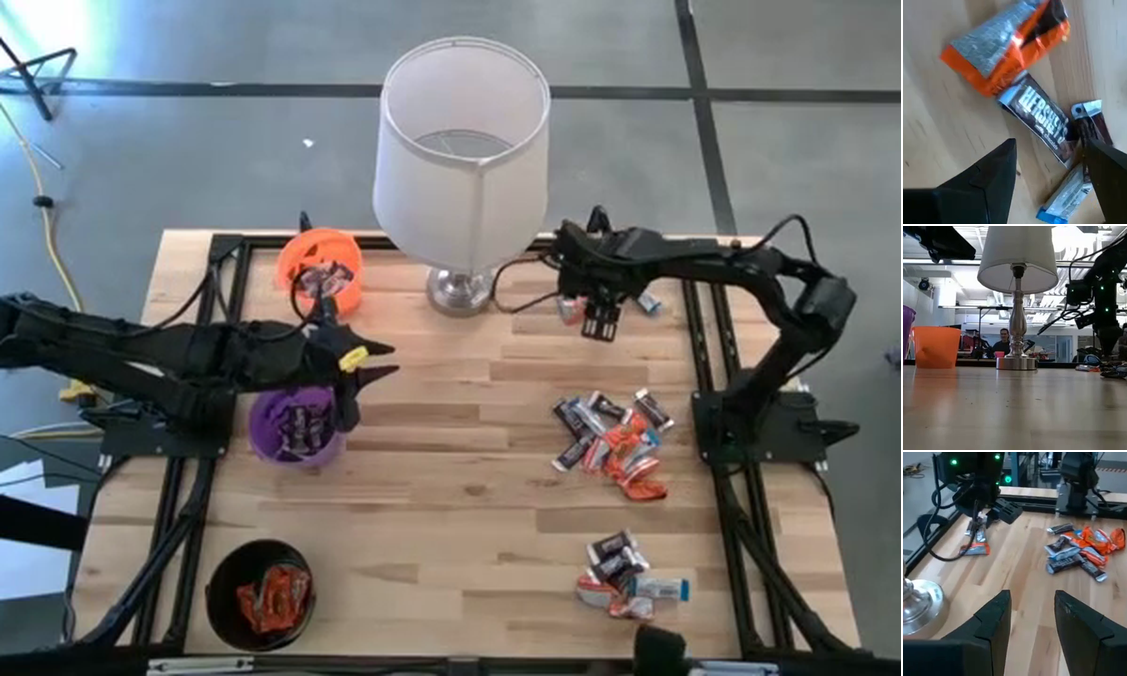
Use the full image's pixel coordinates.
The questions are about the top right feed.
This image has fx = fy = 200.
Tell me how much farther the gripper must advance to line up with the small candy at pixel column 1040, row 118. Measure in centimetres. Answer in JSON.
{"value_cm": 3.5}
